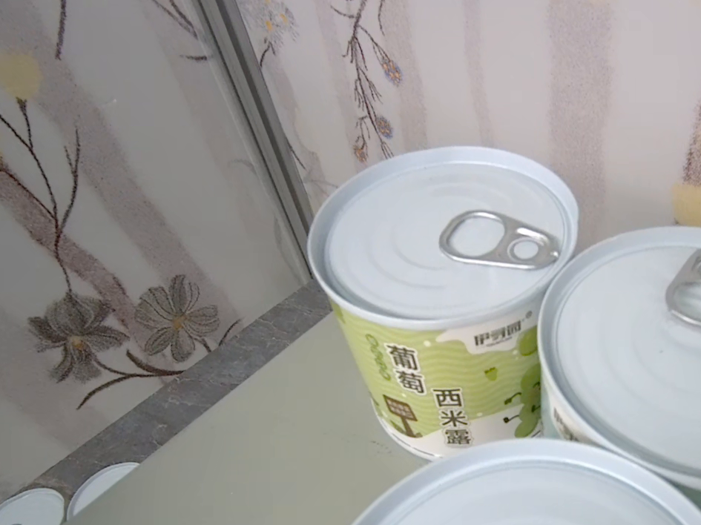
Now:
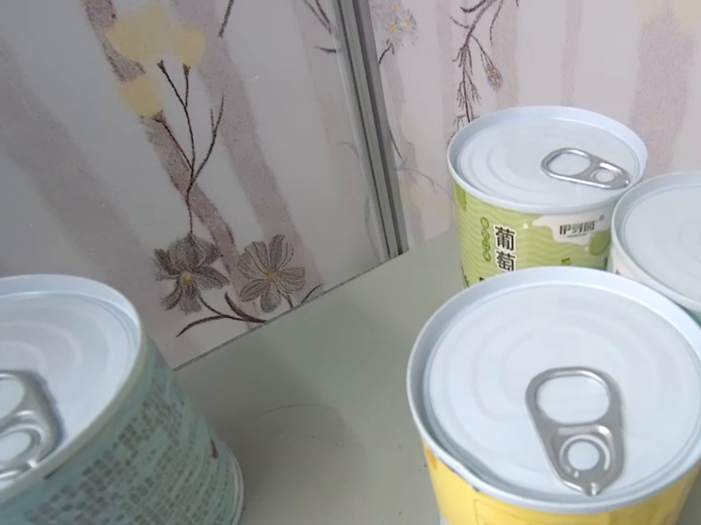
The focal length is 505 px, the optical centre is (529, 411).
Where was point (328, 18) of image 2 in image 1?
[191, 21]
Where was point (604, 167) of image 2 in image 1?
[524, 234]
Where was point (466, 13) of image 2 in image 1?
[349, 1]
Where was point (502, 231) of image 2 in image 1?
[398, 350]
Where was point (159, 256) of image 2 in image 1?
[36, 324]
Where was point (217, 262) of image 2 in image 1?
[110, 319]
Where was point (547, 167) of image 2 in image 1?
[448, 245]
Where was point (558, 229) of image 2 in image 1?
[472, 340]
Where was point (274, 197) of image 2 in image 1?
[165, 234]
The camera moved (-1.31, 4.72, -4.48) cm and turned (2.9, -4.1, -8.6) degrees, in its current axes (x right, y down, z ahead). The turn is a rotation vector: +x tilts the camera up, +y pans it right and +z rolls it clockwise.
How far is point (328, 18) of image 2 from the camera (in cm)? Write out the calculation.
Match in image 1: (191, 21)
Lens distortion: small, but non-square pixels can throw off triangulation
Depth by eye ≈ 63.1 cm
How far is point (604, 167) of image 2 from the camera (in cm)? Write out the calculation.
Match in image 1: (524, 234)
Lens distortion: small, but non-square pixels can throw off triangulation
Depth by eye ≈ 18.8 cm
